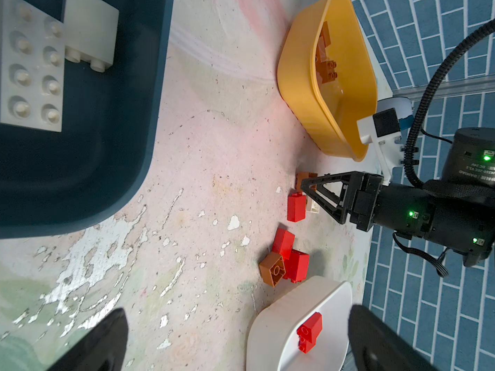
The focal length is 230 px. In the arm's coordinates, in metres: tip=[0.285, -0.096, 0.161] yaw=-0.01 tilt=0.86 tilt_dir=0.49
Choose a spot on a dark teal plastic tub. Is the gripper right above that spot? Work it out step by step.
Dark teal plastic tub: pixel (3, 181)
Where the gripper would land: (112, 228)
Gap right in the image ≈ -0.063 m
Gap up in the image ≈ 0.044 m
Image right, in the arm's axes = (cos(yaw), sin(yaw)) = (cos(-0.01), sin(-0.01)) = (1.000, -0.010)
Image up, in the arm's axes = (-sin(yaw), cos(yaw)) = (0.010, 1.000)
Move = gap right × image right + gap up × image up = -0.063 × (1.000, -0.010) + 0.044 × (0.010, 1.000) = (-0.063, 0.045) m
New position = tip + move = (0.285, -0.096) + (-0.063, 0.045) = (0.222, -0.051) m
Distance to move = √((-0.063)² + 0.045²) = 0.077 m
Lined up (within 0.02 m)? 0.077 ≥ 0.02, so no
